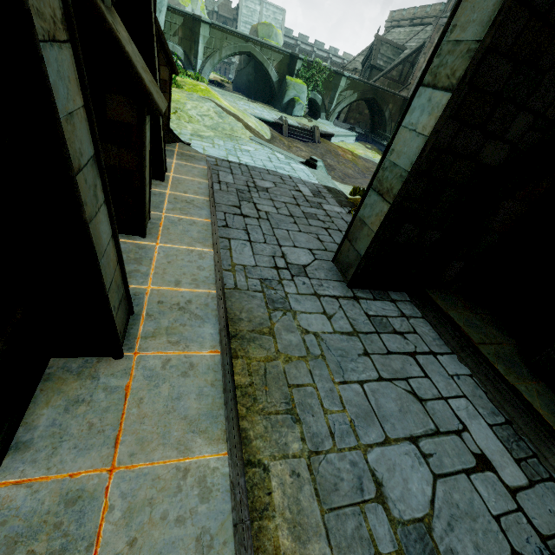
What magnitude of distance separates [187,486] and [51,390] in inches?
60.4

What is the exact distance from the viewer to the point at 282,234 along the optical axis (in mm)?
7012

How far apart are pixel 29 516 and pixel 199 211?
5.22 metres

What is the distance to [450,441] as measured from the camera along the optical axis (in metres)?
3.66

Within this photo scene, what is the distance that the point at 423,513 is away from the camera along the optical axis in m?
2.90

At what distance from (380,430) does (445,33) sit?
5.71 m

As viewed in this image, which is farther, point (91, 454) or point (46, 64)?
point (91, 454)

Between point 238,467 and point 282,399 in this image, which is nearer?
point 238,467

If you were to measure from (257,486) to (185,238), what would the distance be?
3.95m

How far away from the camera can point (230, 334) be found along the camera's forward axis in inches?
159

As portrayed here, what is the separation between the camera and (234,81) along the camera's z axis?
31.2 meters

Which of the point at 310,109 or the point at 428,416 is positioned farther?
the point at 310,109

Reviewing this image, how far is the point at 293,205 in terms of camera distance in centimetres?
880

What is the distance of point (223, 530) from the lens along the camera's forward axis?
7.04ft

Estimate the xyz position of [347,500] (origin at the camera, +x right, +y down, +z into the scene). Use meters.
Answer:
(0.71, 2.26, 2.80)

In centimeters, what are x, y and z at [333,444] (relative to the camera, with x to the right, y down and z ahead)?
(65, 193, 320)

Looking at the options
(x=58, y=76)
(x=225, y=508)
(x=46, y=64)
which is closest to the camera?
(x=46, y=64)

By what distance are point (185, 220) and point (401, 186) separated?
4.09 metres

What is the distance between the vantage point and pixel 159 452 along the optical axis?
2.42m

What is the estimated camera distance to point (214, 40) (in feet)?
84.0

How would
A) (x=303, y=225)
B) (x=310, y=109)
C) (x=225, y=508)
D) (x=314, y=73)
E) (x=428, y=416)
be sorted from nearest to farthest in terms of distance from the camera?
(x=225, y=508) → (x=428, y=416) → (x=303, y=225) → (x=314, y=73) → (x=310, y=109)

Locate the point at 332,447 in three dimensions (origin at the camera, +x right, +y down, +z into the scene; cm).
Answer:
(63, 195, 317)

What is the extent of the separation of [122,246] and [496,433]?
247 inches
